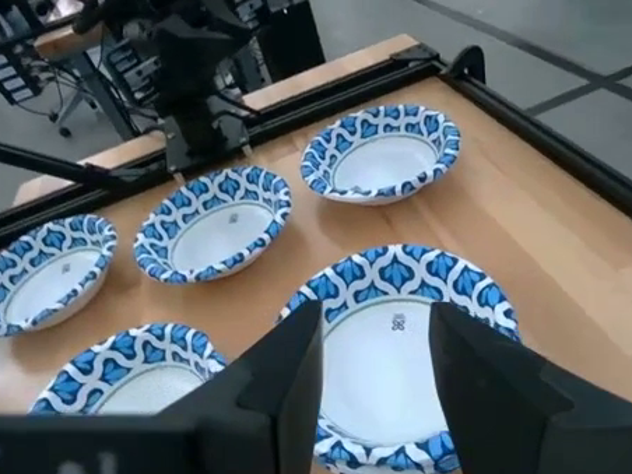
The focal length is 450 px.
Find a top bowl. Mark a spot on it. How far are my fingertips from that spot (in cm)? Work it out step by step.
Where the fingertips would meet: pixel (381, 326), depth ≈ 10.9 cm
Top bowl: pixel (385, 151), depth ≈ 58.7 cm
Forward = object depth - fingertip depth = 58.7 - 10.9 = 47.8 cm
Right of the fingertips ≈ 5.1 cm
Down from the fingertips ≈ -14.6 cm
Total distance = √(forward² + right² + down²) = √(47.8² + 5.1² + (-14.6)²) = 50.2 cm
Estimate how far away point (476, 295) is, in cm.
33.9
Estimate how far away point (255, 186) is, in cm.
55.8
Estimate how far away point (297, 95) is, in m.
0.730
